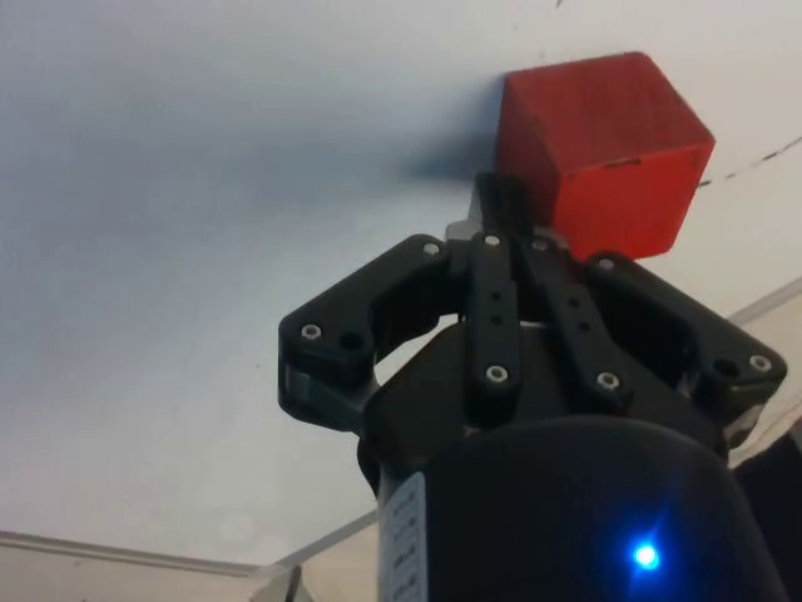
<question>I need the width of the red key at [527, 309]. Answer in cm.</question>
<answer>no red key in this image</answer>
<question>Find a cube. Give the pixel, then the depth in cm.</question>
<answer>[599, 148], 22.0 centimeters</answer>
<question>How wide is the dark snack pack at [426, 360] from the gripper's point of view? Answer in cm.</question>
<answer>can't see any dark snack pack</answer>
